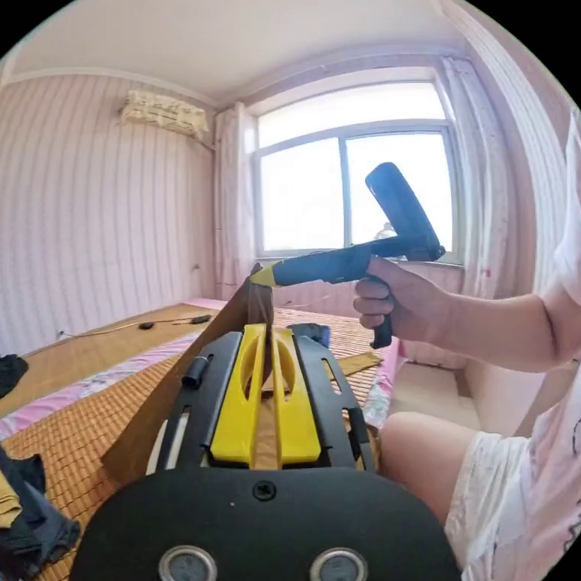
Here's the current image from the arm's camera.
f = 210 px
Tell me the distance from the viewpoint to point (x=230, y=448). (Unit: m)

It's 0.053 m away.

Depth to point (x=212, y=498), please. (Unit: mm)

Maybe 33 mm.

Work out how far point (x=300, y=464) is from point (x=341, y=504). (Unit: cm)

The distance is about 2.1 cm.

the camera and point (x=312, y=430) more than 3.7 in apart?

no

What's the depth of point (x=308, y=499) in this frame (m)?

It's 0.036 m away.

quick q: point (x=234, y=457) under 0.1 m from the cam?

yes

